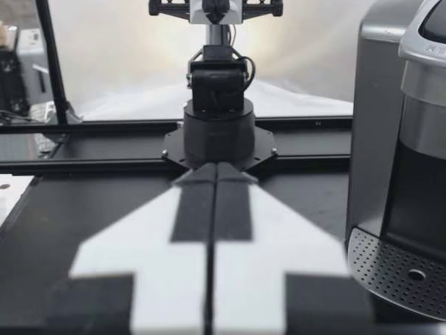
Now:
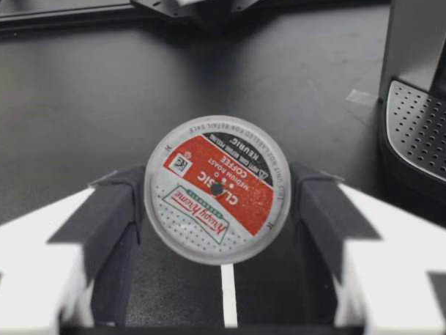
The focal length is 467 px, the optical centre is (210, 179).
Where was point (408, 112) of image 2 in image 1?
[363, 251]
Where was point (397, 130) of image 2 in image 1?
[354, 262]
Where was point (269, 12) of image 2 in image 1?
[265, 172]
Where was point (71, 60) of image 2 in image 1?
[112, 197]
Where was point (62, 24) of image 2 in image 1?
[106, 170]
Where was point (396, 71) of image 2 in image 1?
[356, 221]
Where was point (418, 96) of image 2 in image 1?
[371, 240]
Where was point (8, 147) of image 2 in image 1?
[61, 258]
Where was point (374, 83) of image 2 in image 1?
[342, 229]
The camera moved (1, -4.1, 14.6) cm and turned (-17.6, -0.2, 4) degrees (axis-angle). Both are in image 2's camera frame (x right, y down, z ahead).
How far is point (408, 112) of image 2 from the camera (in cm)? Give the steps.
Match in image 1: (363, 251)
Lens distortion: small
Without the rotation = (363, 251) rotated by (17.6, 0.2, -4) degrees = (365, 95)
Shift in x = 365 - 408 = -43 px
Pixels from centre = 365 - 210 = 155 px
Depth = (focal length · move right - pixels from centre · move ahead) / shift = (467 · 1 - 155 · 14.6) / (-43) = (467 - 2263) / (-43) = -1796 / (-43) = 41.8 cm
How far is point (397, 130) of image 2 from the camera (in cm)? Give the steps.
Match in image 1: (354, 262)
Lens distortion: small
Without the rotation = (354, 262) rotated by (17.6, 0.2, -4) degrees = (356, 107)
Shift in x = 356 - 397 = -41 px
Pixels from centre = 356 - 210 = 146 px
Depth = (focal length · move right - pixels from centre · move ahead) / shift = (467 · 1 - 146 · 14.6) / (-41) = (467 - 2131.6) / (-41) = -1664.6 / (-41) = 40.6 cm
